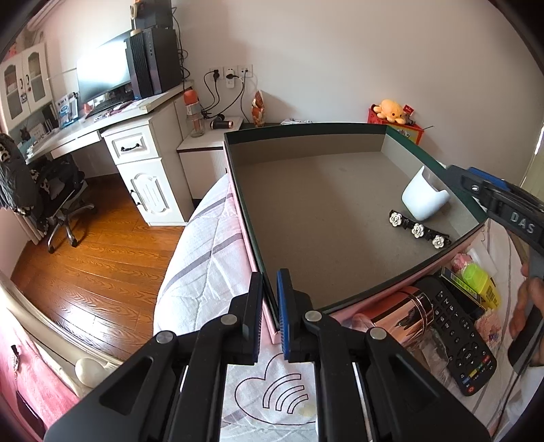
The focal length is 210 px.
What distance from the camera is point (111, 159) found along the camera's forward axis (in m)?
1.455

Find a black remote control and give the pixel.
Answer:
(459, 337)

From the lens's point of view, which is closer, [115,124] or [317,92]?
[115,124]

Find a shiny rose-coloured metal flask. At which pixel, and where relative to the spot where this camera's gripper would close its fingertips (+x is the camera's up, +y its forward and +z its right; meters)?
(405,313), offset (-0.027, -0.018, 0.096)

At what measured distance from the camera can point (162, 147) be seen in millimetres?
826

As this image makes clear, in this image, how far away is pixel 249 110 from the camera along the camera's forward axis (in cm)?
115.7

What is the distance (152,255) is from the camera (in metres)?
1.039

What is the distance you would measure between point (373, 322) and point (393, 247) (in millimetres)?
106

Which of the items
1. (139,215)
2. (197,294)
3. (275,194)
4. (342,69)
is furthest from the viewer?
(139,215)

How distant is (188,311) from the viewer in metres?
0.154

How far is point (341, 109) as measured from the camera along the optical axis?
111.1 centimetres

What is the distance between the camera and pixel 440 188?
0.729ft

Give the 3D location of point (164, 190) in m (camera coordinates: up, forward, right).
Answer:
(0.169, 0.968, -0.524)

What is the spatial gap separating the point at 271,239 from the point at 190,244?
0.082 m

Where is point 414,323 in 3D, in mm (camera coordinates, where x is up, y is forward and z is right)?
(-69, 106, 103)

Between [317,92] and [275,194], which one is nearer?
[275,194]

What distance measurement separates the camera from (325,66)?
921mm

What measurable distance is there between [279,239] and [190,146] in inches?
37.47

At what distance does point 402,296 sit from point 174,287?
0.621 ft
